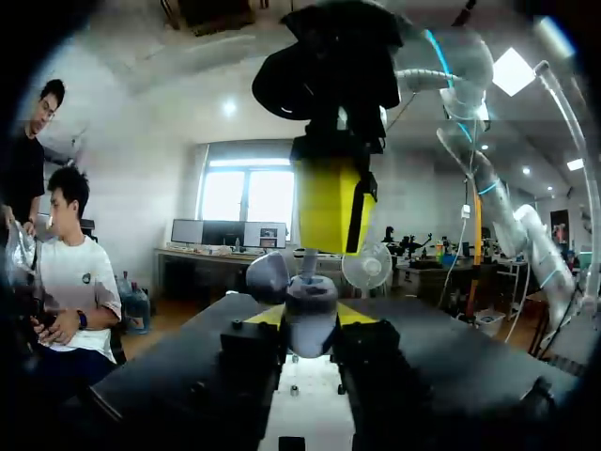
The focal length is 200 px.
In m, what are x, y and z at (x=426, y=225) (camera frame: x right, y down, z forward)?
(1.898, -0.060, 2.792)

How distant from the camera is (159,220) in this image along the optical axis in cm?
225.6

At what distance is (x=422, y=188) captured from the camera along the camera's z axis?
2838mm

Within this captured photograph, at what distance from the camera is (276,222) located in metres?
2.50

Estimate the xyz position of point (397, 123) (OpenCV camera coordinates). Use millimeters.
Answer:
(1283, -1539, 2362)

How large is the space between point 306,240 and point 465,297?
1850mm

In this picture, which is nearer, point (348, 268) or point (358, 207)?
point (358, 207)

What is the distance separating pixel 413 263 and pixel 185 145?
366.7 centimetres

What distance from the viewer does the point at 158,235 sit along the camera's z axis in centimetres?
224.1

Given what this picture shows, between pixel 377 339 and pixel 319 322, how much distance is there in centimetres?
2.8

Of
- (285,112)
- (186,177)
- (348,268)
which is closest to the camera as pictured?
(285,112)

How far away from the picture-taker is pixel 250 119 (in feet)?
7.77

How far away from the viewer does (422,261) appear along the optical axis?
1.57 meters

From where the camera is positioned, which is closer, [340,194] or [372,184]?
[340,194]

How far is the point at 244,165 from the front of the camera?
3009 millimetres

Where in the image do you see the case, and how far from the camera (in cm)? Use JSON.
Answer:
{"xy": [310, 303], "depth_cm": 8.5}

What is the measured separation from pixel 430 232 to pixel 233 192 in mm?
3275

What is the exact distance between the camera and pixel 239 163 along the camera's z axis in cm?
299.8
